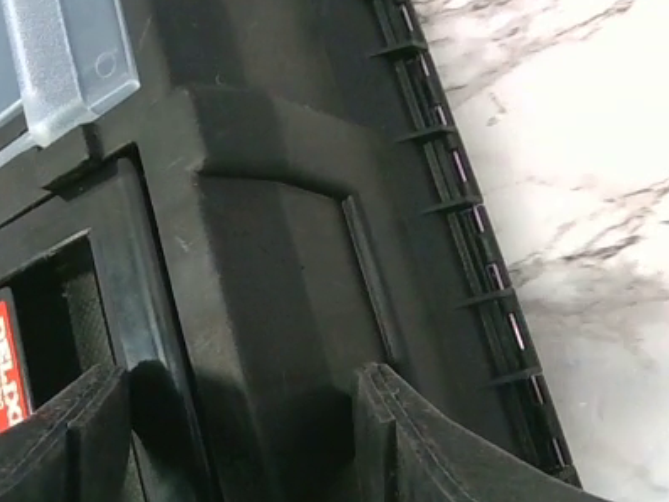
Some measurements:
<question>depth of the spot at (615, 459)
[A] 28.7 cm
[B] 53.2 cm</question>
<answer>A</answer>
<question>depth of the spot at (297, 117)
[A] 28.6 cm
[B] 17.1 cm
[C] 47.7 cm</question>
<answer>B</answer>
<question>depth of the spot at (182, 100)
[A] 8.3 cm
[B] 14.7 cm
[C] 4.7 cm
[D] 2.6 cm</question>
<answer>B</answer>
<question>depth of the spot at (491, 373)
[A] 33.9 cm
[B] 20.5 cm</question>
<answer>B</answer>
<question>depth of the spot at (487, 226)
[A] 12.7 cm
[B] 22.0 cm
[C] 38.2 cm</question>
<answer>B</answer>
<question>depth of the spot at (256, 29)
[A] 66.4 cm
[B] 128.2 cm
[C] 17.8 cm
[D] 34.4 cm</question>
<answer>C</answer>
